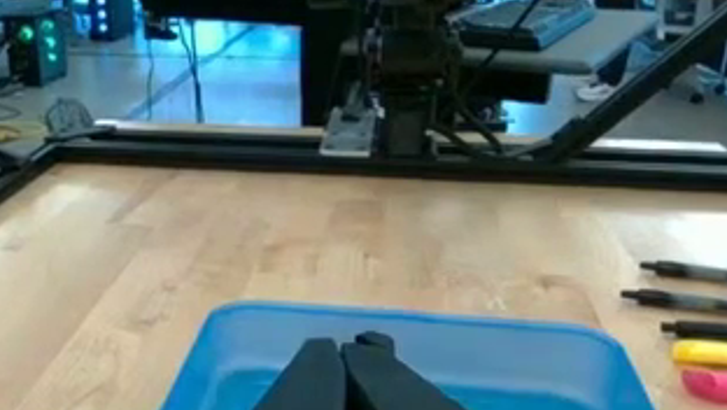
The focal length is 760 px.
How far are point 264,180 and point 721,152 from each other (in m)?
0.456

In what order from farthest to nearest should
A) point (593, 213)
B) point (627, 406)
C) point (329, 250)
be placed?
1. point (593, 213)
2. point (329, 250)
3. point (627, 406)

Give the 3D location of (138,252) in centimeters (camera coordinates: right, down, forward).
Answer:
(-17.9, 3.8, 57.9)

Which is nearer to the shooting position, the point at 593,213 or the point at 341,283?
the point at 341,283

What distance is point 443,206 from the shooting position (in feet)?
2.284

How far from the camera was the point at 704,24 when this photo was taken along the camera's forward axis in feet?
2.370

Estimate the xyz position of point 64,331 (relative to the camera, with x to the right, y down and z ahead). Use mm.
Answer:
(-193, 82, 462)

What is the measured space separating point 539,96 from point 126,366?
2.476 ft

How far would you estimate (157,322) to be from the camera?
0.478 m

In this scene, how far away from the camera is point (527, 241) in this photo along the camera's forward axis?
0.627 metres

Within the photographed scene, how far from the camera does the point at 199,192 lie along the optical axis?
711mm

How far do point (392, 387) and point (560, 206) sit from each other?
2.095ft

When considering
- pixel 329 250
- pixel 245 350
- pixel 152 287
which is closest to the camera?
pixel 245 350

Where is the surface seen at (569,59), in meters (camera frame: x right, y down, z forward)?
(0.256, -0.183, 1.006)

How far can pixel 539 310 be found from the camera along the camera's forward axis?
1.706 ft

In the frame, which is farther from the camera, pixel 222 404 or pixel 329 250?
pixel 329 250

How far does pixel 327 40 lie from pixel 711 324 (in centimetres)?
77.7

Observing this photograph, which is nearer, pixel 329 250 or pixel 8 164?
pixel 329 250

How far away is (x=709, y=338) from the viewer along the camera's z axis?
490 mm

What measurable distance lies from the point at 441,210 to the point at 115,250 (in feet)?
0.944

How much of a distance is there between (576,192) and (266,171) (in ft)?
0.989

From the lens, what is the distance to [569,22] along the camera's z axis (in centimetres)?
115.7

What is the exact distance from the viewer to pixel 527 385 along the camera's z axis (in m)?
0.425
